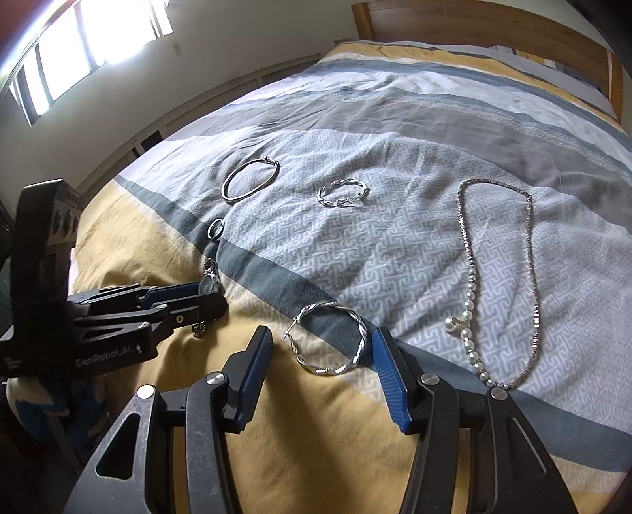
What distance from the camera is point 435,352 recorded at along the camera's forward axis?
0.098 meters

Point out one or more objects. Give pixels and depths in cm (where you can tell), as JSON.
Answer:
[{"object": "silver wristwatch", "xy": [207, 283], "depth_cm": 15.4}, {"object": "twisted silver hoop earring", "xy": [330, 342]}, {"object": "pearl-and-crystal necklace", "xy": [500, 277]}]

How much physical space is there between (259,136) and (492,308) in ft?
1.136

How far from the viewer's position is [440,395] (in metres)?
0.065

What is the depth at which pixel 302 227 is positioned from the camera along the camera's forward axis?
0.163m

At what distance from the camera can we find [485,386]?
81 millimetres

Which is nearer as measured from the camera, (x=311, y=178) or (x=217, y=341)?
(x=217, y=341)

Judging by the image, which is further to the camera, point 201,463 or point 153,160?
point 153,160

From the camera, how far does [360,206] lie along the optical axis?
165 mm

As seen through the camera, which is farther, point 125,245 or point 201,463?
point 125,245

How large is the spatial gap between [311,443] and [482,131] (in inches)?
13.26

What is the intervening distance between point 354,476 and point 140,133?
5.045ft

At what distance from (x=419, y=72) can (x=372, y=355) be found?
2.664 ft

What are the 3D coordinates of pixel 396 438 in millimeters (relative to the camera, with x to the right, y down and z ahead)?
(31, 69, 79)

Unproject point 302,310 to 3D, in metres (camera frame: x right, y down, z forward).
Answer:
(-0.010, 0.021, 0.126)

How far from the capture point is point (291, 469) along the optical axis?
0.079 m

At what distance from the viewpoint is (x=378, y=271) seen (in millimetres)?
132

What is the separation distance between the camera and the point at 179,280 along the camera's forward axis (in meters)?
0.169
